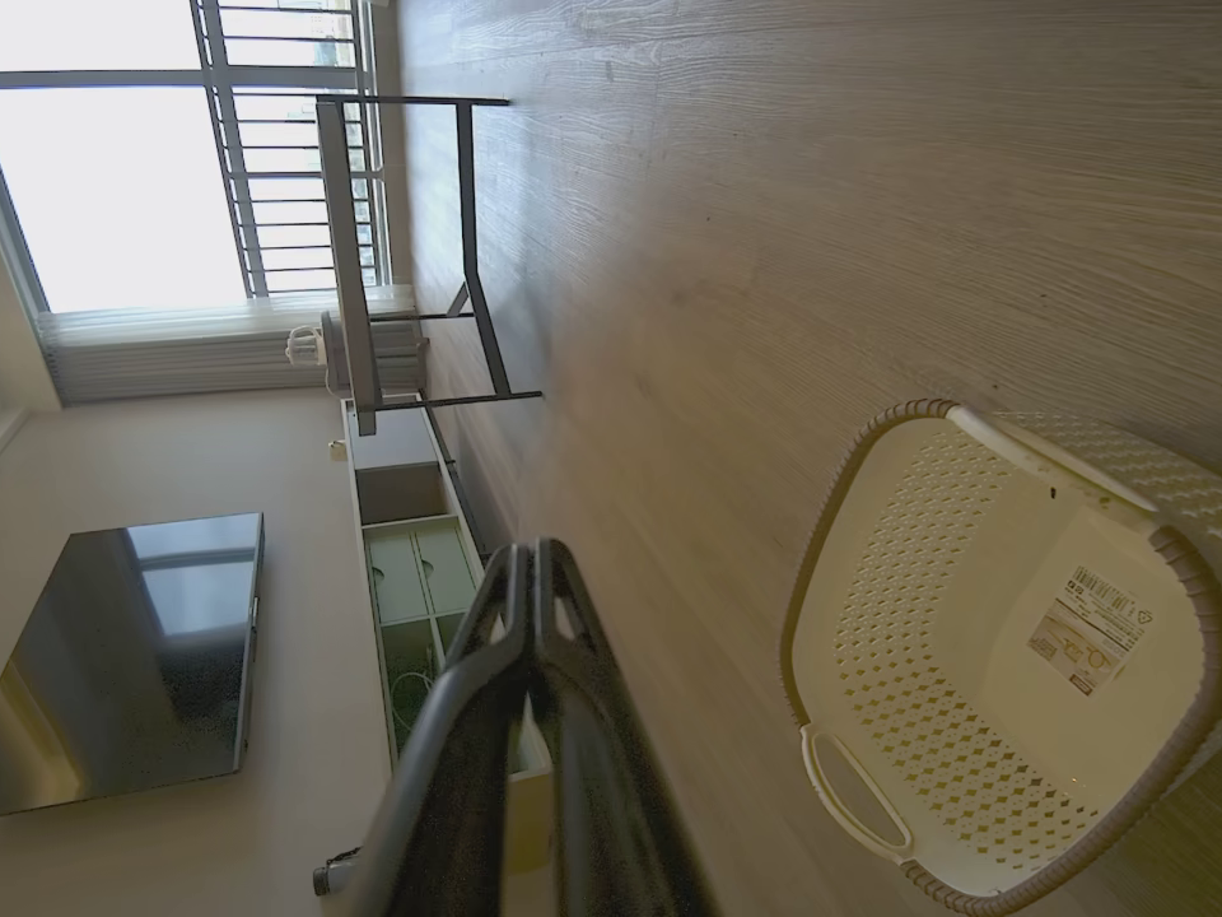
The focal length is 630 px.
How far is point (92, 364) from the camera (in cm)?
310.8
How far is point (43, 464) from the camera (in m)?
2.727
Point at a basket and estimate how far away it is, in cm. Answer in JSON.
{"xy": [1057, 600], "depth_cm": 42.0}
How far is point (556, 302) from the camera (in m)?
1.376
